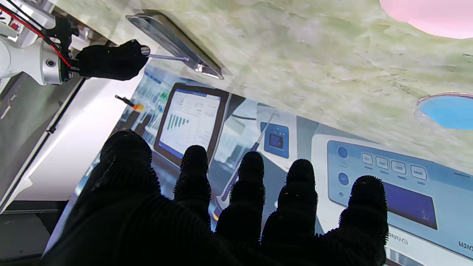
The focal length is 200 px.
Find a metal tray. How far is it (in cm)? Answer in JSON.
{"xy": [173, 40], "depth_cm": 38.0}
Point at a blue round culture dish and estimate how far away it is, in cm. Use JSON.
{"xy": [447, 111], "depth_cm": 21.1}
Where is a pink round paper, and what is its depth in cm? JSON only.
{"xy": [429, 15], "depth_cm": 12.8}
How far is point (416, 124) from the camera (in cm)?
26.1
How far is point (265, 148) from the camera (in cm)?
65.7
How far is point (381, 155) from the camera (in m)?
0.51
